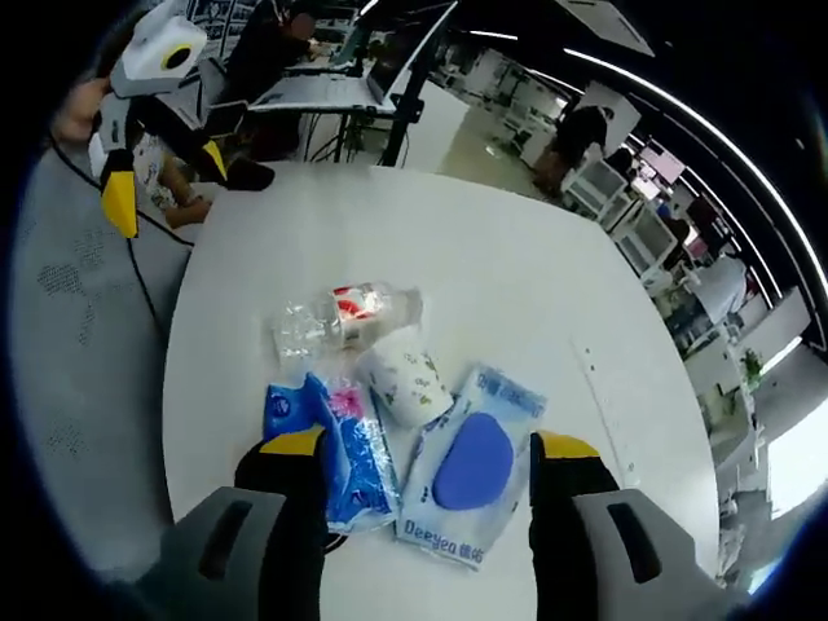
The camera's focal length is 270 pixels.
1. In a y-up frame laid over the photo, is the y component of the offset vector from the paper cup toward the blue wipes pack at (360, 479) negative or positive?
negative
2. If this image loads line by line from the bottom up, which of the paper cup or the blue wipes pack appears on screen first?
the blue wipes pack
